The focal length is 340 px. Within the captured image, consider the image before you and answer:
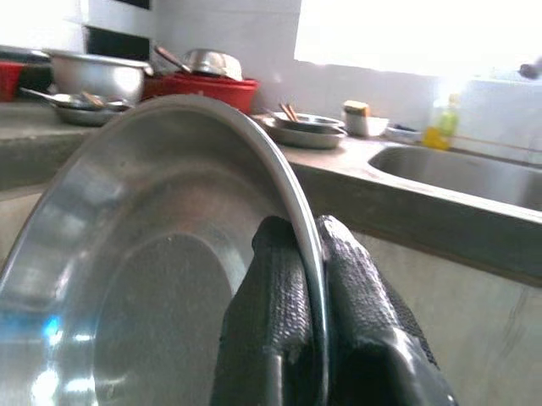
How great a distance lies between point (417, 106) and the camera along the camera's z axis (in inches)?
37.30

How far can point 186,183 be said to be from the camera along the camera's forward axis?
15.4 cm

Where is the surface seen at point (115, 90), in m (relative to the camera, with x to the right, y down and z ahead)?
(-0.372, -0.261, 0.820)

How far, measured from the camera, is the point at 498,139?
0.884 metres

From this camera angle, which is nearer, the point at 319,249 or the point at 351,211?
the point at 319,249

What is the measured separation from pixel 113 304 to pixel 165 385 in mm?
50

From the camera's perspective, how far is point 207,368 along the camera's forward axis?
0.124 metres

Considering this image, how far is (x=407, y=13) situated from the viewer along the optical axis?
973 mm

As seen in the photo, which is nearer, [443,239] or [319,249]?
[319,249]

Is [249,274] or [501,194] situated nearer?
[249,274]

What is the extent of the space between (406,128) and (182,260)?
931 millimetres

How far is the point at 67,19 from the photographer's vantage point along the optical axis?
40.57 inches

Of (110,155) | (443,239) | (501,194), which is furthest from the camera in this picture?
(501,194)

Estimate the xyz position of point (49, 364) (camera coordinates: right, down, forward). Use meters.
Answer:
(-0.100, 0.074, 0.155)

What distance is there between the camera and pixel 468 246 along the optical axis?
18.30 inches

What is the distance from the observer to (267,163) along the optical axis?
0.087m

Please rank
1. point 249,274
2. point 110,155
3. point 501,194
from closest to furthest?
point 249,274
point 110,155
point 501,194

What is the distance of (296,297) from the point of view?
6.3cm

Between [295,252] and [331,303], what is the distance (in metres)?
0.013

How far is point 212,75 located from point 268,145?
92.6 cm

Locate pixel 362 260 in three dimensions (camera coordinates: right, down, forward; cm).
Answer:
(1.9, 1.3, 7.2)

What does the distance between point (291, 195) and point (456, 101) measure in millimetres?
942

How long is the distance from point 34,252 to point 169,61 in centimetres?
79.0
